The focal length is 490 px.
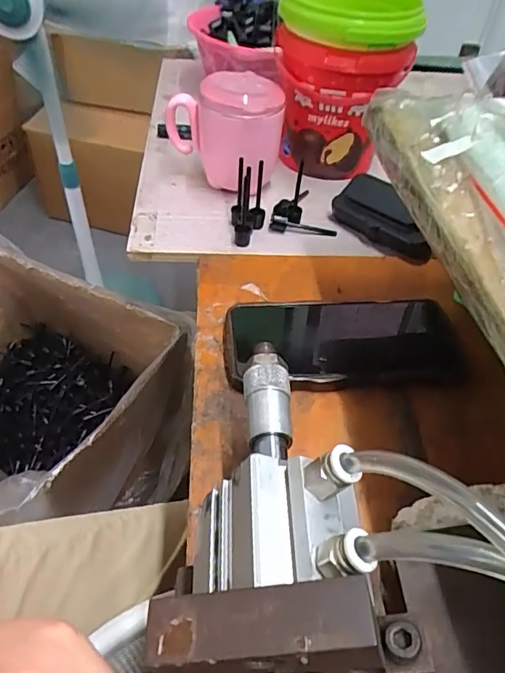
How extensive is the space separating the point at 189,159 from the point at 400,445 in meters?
0.371

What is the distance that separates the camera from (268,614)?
144mm

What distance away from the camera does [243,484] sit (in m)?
0.191

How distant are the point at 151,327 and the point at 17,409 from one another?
36.8 cm

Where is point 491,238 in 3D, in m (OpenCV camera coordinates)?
(0.102, -0.042, 0.213)

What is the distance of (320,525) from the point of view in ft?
0.575

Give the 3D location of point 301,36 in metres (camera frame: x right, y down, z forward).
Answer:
(0.045, -0.270, 0.463)

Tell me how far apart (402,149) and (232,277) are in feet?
0.578

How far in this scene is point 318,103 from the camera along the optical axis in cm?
48.4

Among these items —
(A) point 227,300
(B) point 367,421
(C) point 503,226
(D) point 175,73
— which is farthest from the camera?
(D) point 175,73

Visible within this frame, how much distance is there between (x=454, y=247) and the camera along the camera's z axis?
223 millimetres

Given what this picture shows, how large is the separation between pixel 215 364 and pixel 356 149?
0.304 metres

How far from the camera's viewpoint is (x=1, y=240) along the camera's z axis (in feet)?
2.989

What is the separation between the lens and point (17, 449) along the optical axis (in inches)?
35.88

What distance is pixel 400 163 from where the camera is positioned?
27.9 centimetres

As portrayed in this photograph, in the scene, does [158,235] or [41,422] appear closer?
[158,235]

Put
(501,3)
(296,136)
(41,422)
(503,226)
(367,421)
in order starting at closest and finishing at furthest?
(503,226) → (367,421) → (296,136) → (41,422) → (501,3)

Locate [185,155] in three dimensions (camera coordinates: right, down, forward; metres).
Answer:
(-0.070, -0.188, 0.527)

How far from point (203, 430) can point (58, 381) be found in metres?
0.705

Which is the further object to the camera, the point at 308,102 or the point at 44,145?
the point at 44,145

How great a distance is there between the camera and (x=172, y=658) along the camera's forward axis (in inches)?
5.62

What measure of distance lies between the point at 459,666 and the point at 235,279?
12.00 inches

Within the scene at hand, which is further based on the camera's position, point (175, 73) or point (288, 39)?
point (175, 73)
